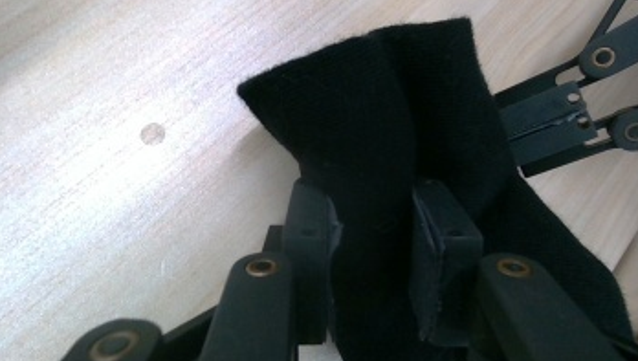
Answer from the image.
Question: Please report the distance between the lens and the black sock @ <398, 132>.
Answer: ~7.8 cm

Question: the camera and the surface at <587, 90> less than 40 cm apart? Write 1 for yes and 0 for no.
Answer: 1

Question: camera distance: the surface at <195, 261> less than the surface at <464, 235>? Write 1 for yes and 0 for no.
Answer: 0

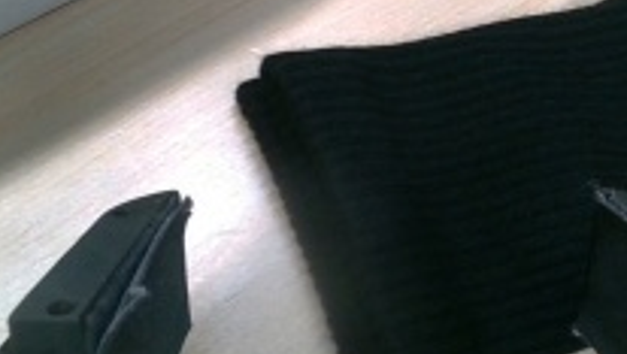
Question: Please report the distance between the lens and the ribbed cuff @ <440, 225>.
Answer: ~12.6 cm

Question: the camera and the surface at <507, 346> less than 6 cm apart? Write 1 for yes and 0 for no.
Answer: 0

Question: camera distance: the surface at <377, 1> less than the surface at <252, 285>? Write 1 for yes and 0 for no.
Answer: 0

